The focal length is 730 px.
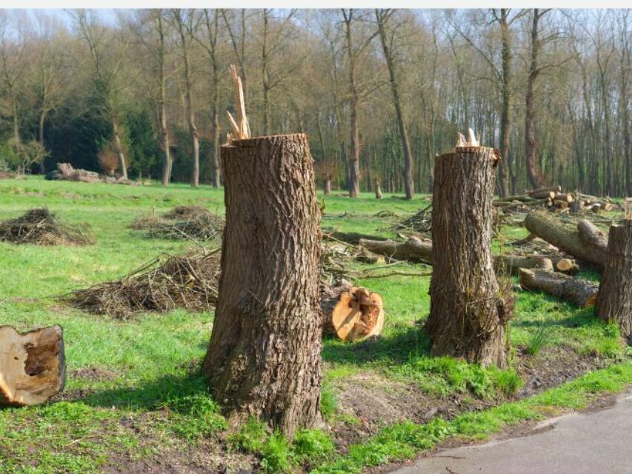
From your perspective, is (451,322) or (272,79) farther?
(272,79)

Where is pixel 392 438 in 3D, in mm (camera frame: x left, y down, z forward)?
(-645, 1702, 6167)

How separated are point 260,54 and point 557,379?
37.5 meters

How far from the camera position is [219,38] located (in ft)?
148

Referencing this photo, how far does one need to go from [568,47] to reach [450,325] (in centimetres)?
4731

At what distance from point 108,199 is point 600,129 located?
45134mm

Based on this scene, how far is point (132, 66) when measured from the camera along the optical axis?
52763 millimetres

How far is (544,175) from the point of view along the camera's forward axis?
60166 mm

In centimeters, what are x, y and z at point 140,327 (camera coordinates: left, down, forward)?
(210, 109, 864)

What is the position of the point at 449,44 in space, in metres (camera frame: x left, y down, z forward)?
(-9.97, -14.44, 54.65)

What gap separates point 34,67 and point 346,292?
54.0 meters

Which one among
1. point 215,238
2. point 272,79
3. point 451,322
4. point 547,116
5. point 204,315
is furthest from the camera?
point 547,116

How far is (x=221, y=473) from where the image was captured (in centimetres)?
520

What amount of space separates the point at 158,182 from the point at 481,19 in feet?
89.7

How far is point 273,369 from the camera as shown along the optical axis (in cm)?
580

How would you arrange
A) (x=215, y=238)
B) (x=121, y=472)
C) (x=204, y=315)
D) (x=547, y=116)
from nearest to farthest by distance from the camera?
(x=121, y=472), (x=204, y=315), (x=215, y=238), (x=547, y=116)

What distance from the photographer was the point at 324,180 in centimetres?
4628

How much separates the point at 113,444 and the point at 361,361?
128 inches

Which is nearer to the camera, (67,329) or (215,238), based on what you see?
(67,329)

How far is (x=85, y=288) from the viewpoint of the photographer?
10432mm

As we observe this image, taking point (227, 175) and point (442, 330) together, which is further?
point (442, 330)

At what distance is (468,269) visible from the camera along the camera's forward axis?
7.73 metres

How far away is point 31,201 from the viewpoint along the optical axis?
26.7 meters
